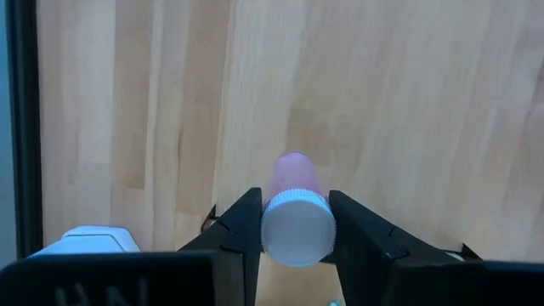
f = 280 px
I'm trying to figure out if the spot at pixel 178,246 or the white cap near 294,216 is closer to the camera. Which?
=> The white cap near 294,216
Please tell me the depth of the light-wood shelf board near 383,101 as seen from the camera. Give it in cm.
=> 20.0 cm
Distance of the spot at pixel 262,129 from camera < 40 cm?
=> Yep
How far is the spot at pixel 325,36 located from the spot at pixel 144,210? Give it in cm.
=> 32.6 cm
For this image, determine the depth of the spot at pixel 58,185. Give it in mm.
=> 378 mm
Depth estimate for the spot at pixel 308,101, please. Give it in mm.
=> 202 mm
